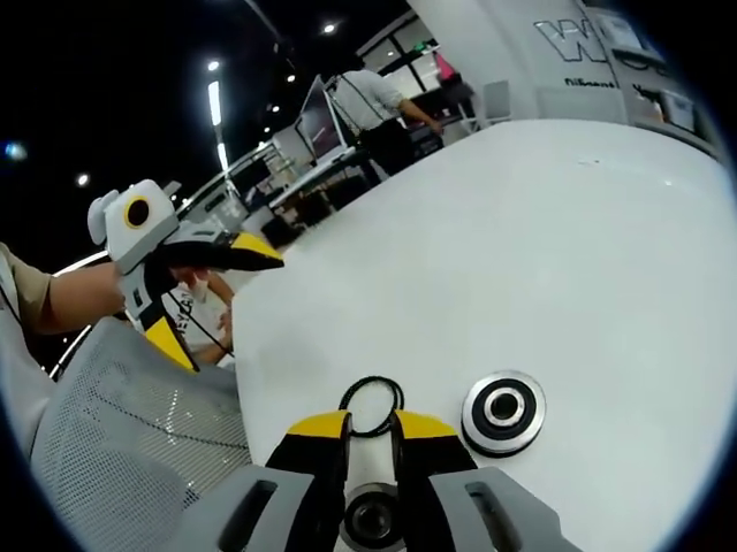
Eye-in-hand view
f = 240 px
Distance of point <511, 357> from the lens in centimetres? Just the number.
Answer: 12.8
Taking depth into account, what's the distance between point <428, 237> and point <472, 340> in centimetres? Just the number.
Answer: 15.6
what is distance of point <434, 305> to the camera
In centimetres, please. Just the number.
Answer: 19.1
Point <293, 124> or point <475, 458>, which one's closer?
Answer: point <475, 458>
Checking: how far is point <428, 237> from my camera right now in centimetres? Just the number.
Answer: 27.4
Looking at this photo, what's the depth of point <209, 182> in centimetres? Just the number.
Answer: 372.9
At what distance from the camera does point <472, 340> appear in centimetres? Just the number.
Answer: 15.1
